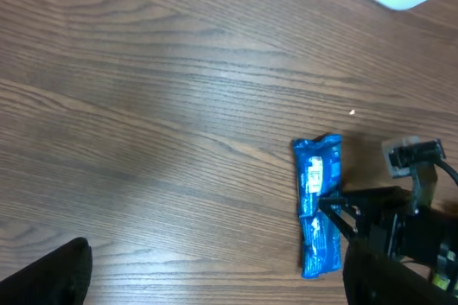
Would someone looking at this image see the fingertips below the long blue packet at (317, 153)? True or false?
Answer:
true
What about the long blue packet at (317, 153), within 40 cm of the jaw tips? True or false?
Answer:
true
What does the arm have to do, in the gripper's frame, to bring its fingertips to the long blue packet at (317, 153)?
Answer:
13.1 cm to the right; 8.2 cm down; 25.0 cm forward
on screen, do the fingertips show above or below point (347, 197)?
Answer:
below
